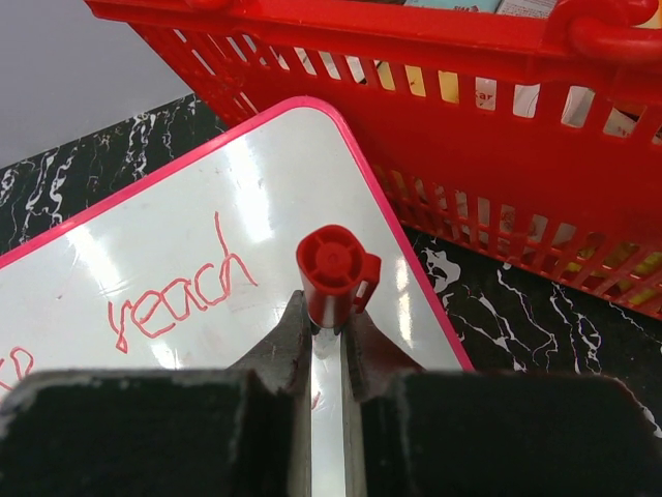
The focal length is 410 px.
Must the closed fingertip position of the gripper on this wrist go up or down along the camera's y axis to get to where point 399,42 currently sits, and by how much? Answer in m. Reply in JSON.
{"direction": "up", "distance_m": 0.095}

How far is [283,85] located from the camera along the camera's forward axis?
0.777ft

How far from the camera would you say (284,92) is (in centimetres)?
24.4

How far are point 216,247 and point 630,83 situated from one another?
19.3 cm

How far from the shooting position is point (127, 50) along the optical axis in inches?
19.72

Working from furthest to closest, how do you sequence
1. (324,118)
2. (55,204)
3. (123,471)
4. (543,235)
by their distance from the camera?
(55,204)
(543,235)
(324,118)
(123,471)

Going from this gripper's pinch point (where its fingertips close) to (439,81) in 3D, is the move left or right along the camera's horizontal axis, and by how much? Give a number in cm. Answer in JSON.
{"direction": "right", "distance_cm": 4.6}

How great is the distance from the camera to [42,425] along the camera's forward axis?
3.1 centimetres

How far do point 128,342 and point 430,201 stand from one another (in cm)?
21.2

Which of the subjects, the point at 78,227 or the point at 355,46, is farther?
the point at 78,227

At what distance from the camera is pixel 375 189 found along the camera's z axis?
222 mm

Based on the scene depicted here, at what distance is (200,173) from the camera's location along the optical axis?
0.222 meters

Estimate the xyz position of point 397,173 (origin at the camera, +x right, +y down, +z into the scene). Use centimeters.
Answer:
(4.2, -5.4, 27.5)

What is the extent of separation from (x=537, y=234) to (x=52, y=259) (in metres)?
0.288

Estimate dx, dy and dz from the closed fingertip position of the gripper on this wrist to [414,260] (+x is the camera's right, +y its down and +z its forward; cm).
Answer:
(4.6, -1.5, 7.8)

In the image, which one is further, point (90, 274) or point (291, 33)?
point (90, 274)

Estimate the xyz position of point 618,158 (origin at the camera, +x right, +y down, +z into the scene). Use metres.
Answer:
(0.112, -0.037, 0.159)

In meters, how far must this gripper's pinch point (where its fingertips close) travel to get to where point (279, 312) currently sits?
0.084

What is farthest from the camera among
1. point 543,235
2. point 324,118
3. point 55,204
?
point 55,204

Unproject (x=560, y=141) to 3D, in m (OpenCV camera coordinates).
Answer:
(0.093, -0.046, 0.167)

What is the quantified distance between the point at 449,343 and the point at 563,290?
0.434 feet

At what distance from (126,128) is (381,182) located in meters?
0.448

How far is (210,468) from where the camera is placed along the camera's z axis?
31 millimetres

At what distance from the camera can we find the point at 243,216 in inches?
8.82

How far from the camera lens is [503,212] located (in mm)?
264

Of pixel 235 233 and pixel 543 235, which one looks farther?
pixel 543 235

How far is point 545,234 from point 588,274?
49mm
